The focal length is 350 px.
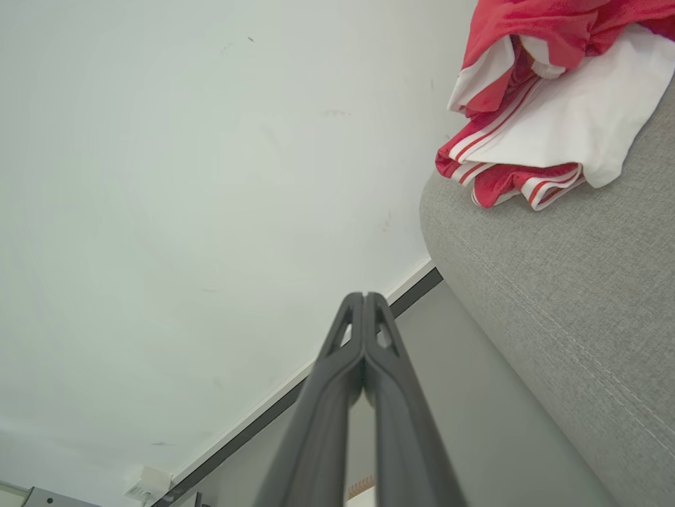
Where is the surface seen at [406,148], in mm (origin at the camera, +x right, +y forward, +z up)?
(130, 654, 198)

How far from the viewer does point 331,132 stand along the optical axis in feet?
2.059

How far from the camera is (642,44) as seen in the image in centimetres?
20.9

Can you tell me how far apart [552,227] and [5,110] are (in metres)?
0.765

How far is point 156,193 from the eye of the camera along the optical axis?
2.104 feet

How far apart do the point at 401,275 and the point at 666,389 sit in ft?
2.094

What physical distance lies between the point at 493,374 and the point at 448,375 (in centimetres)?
8.8

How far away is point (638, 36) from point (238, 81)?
1.734 feet

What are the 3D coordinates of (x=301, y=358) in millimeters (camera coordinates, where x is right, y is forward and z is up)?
(-90, 843, -261)

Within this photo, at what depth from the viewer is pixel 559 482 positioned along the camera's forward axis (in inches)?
14.99

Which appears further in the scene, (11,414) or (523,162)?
(11,414)

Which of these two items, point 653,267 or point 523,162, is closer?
point 653,267

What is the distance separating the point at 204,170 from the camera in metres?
0.633

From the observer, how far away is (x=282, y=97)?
59.6 centimetres

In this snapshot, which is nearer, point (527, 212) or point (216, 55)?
point (527, 212)

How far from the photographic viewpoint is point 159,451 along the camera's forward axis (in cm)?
92.6

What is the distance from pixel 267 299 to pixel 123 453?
62.9 cm

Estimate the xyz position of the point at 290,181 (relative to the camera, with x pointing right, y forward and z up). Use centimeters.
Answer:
(-8.6, 65.7, 13.2)

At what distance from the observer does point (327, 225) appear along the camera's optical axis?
2.302 ft

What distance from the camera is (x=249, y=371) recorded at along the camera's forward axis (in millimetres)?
842

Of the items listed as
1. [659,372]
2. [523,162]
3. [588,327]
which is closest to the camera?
[659,372]

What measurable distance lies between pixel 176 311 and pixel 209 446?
18.01 inches

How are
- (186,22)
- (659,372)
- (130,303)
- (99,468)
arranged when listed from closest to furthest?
(659,372) < (186,22) < (130,303) < (99,468)
